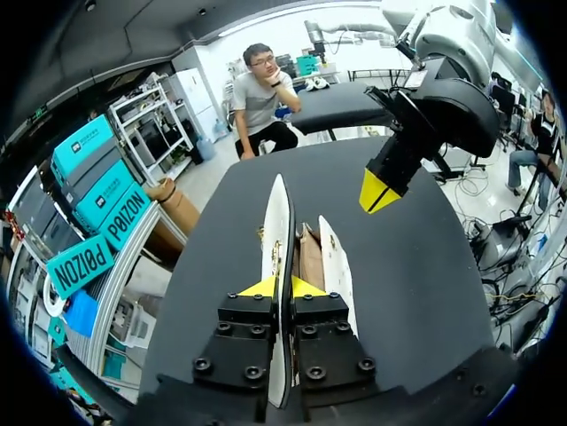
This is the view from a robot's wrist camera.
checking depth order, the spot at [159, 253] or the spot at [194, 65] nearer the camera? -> the spot at [159, 253]
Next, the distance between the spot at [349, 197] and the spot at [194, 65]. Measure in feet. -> 17.4 feet
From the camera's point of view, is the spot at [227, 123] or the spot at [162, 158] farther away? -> the spot at [227, 123]
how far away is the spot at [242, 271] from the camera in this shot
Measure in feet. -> 1.2 feet
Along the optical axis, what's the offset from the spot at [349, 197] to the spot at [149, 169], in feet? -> 6.3 feet
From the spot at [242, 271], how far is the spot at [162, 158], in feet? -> 10.6 feet
